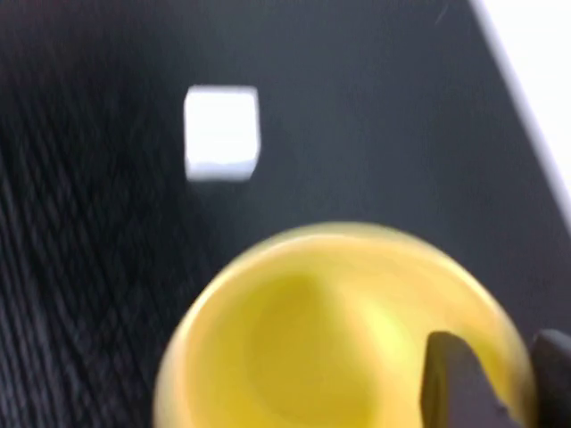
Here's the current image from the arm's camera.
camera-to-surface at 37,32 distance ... 31 centimeters
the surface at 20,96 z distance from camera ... 30 centimeters
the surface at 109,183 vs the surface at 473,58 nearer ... the surface at 109,183
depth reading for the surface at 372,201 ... 32 centimeters
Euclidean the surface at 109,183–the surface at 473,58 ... 25 centimeters
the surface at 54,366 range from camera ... 27 centimeters
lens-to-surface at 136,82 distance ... 32 centimeters
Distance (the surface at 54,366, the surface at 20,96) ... 15 centimeters
